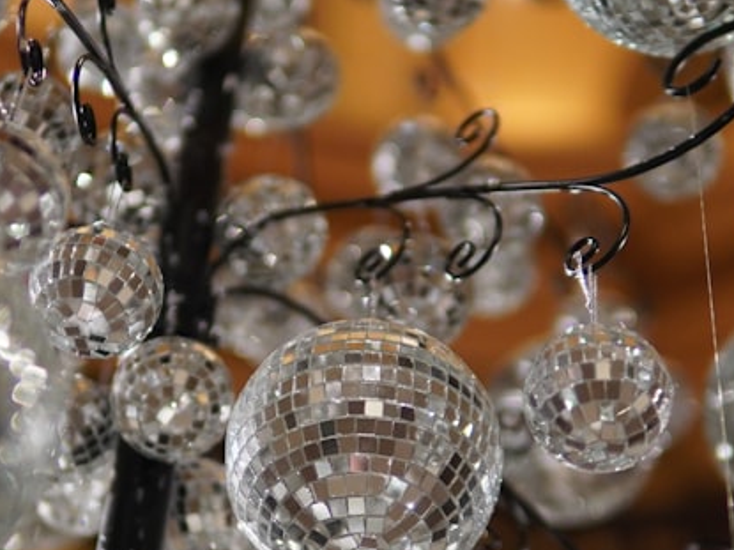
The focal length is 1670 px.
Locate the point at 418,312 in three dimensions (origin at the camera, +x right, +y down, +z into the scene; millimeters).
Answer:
(63, 46, 2073)

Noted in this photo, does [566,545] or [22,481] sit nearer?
[22,481]

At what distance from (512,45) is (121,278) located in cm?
470

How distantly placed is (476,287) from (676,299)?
12.2ft

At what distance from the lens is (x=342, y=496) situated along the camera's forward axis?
1347 mm

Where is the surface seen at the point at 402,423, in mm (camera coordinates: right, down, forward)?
(29, 121, 1354)

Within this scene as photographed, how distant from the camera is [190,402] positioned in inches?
67.3

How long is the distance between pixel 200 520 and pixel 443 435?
64 cm

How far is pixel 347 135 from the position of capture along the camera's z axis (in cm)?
607

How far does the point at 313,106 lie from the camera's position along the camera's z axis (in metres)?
2.35

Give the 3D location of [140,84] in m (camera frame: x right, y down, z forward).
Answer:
(-0.32, -0.27, 2.34)

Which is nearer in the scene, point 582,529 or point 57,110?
point 57,110

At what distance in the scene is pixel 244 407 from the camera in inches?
55.4

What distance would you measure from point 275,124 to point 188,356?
0.70 metres

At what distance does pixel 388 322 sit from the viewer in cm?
143

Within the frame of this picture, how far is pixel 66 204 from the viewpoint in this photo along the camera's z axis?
1680 millimetres

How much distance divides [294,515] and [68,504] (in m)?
0.74

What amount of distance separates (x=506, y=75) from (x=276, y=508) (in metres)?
4.98

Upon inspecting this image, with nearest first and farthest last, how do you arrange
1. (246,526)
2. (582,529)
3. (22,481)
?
(22,481), (246,526), (582,529)

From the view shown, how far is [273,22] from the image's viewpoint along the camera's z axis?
2464 millimetres

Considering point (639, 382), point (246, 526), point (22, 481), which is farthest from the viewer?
point (639, 382)

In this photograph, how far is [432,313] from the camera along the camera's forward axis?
208 cm
